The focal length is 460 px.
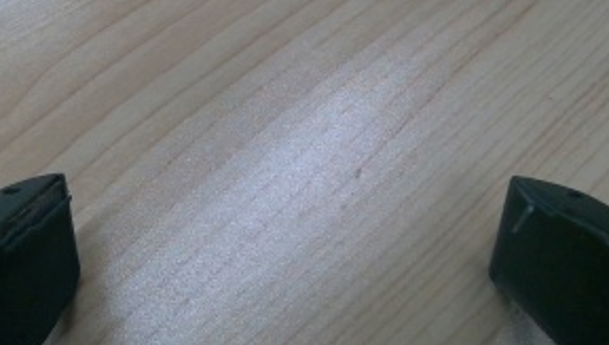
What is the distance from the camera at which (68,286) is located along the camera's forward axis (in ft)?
0.28

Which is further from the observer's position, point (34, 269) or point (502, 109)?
point (502, 109)

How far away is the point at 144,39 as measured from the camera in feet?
0.40

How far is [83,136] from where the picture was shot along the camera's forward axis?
0.353 ft

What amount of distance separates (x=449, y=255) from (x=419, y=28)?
0.215 feet

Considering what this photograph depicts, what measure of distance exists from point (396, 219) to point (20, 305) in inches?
3.06

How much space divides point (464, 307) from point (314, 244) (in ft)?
0.11

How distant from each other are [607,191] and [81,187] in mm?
124

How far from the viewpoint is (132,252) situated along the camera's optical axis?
9.6 centimetres

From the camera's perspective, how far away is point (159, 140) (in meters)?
0.11

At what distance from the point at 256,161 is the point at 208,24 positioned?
0.04 meters

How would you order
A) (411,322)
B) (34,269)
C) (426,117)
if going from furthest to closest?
(426,117)
(411,322)
(34,269)

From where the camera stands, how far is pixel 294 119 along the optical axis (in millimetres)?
116

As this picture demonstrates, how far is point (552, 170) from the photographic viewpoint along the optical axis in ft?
0.39

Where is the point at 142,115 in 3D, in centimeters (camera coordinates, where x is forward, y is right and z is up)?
(11.2, -4.0, 1.4)

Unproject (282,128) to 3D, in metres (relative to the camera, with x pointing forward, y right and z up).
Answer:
(0.115, -0.006, 0.011)

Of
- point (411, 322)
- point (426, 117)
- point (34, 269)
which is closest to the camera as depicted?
point (34, 269)

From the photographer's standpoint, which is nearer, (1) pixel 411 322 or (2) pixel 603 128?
(1) pixel 411 322

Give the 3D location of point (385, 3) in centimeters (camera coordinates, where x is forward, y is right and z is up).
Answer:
(13.8, 2.3, 4.8)

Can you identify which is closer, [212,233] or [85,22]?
[212,233]

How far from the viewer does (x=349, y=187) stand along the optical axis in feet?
0.36

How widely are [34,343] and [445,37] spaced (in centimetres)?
12.3

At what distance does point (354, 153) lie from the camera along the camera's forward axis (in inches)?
4.48
